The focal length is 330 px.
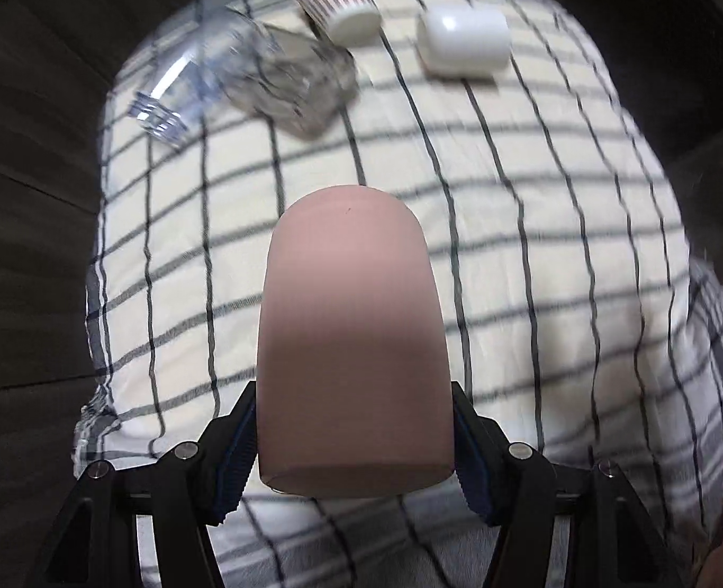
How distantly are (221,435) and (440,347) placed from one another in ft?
0.233

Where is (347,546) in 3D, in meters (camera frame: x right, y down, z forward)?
(-0.009, 0.194, 0.196)

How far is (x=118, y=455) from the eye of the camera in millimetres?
191

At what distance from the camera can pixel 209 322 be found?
21.9 centimetres

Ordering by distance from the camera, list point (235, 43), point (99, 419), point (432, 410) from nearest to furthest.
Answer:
point (432, 410)
point (235, 43)
point (99, 419)

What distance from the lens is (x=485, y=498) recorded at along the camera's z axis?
2.49 inches

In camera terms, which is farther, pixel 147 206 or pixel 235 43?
pixel 147 206

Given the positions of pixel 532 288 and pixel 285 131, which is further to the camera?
pixel 285 131

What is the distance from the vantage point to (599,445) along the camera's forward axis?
0.644 ft

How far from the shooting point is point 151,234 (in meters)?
0.228

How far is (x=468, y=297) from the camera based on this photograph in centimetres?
21.4

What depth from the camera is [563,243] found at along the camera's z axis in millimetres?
215

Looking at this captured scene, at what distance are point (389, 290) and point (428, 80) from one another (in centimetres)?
23.7

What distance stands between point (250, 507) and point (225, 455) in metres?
0.185

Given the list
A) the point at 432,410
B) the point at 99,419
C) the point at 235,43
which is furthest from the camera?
the point at 99,419

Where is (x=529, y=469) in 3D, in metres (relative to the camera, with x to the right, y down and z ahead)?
(0.041, 0.042, 0.063)

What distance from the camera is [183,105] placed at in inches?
8.66

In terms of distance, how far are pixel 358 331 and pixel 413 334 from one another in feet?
0.055

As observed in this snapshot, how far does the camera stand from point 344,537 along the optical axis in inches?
7.92

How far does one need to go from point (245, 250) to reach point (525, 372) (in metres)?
0.219

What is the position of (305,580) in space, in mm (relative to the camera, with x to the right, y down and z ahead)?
(-39, 208, 165)

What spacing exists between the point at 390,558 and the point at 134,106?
15.79 inches
